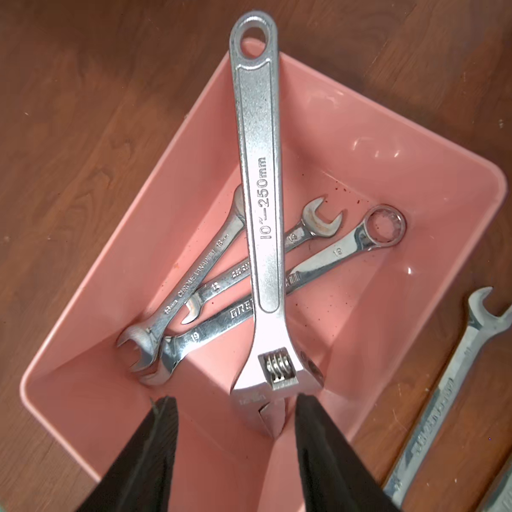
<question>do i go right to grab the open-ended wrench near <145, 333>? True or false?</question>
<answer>false</answer>
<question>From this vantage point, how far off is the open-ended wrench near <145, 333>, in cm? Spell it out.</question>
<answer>twenty-three centimetres</answer>
